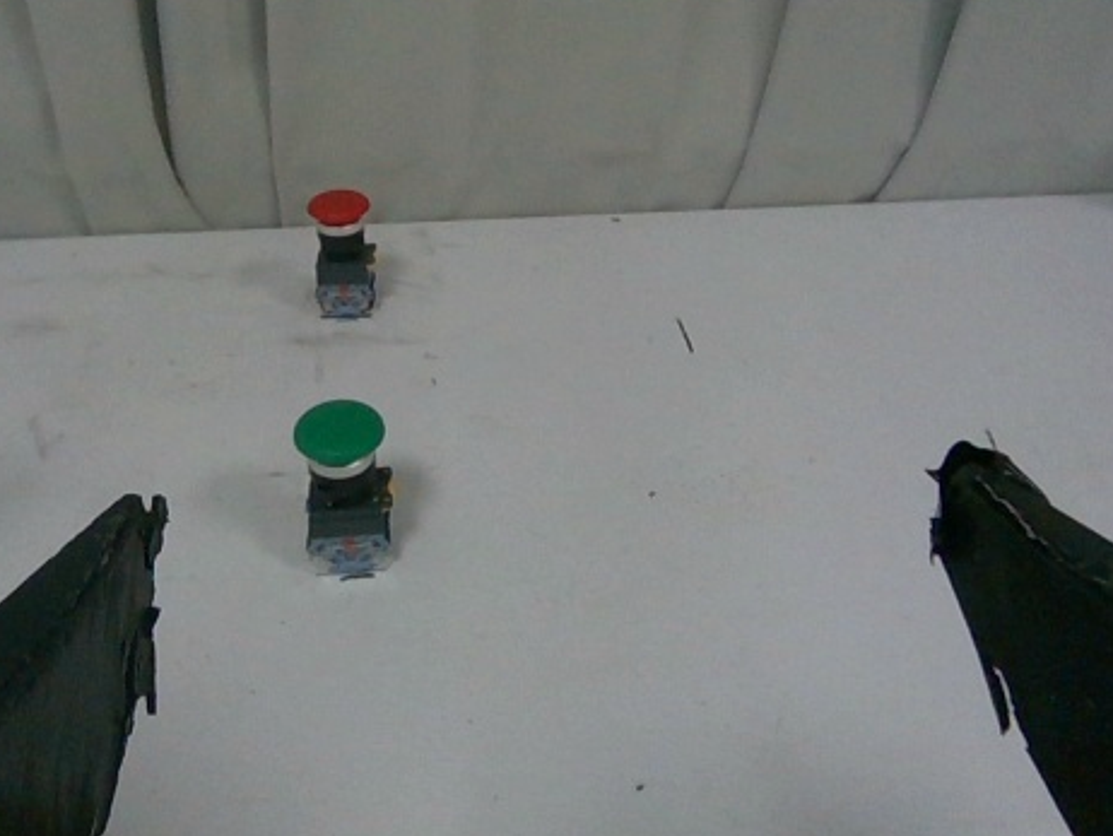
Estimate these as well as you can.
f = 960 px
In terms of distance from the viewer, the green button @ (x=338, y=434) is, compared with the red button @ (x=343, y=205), closer.
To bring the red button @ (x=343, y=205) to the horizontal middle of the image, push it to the right.
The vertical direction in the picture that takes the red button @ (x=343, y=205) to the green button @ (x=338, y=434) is down.
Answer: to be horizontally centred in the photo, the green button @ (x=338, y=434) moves right.
